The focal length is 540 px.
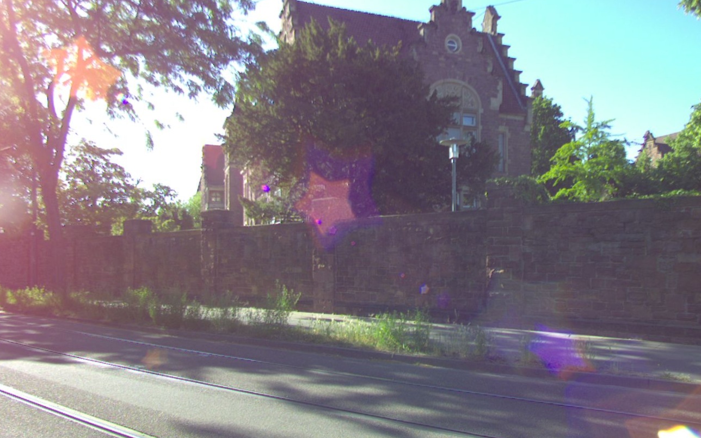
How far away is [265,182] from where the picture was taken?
22847mm

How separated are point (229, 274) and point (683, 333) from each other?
1164cm

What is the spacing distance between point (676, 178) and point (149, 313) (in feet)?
236

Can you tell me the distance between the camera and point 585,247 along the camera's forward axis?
9.41 m

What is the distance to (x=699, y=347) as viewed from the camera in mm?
7834

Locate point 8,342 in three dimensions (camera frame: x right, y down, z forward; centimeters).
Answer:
(-668, 236, 1078)

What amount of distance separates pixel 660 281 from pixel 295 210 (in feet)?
48.0

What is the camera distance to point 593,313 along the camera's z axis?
9.26 metres

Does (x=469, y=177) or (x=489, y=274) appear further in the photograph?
(x=469, y=177)

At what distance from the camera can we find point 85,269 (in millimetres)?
21956

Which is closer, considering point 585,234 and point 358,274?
point 585,234

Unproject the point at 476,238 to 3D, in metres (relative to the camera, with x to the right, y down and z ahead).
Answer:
(2.53, 0.39, 10.79)

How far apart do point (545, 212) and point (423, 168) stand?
11.3 metres

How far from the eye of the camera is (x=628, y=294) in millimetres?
8892

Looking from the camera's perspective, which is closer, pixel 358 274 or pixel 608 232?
pixel 608 232

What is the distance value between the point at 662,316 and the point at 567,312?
5.00ft

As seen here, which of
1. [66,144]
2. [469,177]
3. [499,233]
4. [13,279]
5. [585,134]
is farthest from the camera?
[585,134]

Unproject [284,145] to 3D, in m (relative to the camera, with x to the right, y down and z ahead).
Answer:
(-2.56, -2.79, 21.50)

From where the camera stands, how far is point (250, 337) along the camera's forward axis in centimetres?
998

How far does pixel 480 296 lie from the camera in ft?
34.9

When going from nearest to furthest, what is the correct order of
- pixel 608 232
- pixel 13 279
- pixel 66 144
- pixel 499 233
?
1. pixel 608 232
2. pixel 499 233
3. pixel 66 144
4. pixel 13 279

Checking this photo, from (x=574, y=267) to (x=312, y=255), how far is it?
6581 millimetres

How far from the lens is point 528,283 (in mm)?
10087
